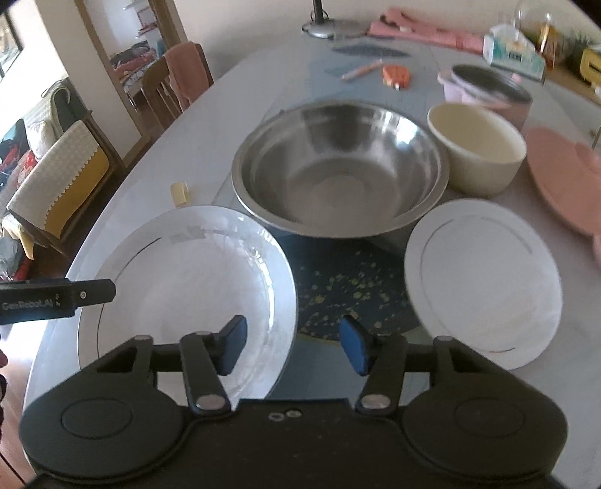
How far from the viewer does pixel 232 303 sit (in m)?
0.20

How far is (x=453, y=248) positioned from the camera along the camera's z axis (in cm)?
22.3

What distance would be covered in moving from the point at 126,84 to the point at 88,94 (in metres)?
1.53

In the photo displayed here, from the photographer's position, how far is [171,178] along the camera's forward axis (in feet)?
1.14

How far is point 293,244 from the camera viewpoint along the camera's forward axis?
0.25 metres

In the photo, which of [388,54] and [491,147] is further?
[388,54]

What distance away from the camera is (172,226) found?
0.757 feet

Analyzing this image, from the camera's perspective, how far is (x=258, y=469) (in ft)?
0.12

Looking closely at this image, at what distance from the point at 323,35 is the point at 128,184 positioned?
26.65 inches

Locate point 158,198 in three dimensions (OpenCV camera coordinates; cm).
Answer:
(-17.8, -7.6, 32.9)

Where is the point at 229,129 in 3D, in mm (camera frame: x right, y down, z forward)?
(-100, -192, 386)

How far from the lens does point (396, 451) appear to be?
0.04 meters

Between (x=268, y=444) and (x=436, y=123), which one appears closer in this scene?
(x=268, y=444)

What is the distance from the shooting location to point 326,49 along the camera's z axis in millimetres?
556

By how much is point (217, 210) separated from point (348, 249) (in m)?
0.12

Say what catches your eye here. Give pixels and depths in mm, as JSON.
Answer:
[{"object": "dark mat", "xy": [349, 278], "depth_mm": 227}, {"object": "big plate", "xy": [188, 278], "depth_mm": 234}]

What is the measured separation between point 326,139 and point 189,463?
0.31 m
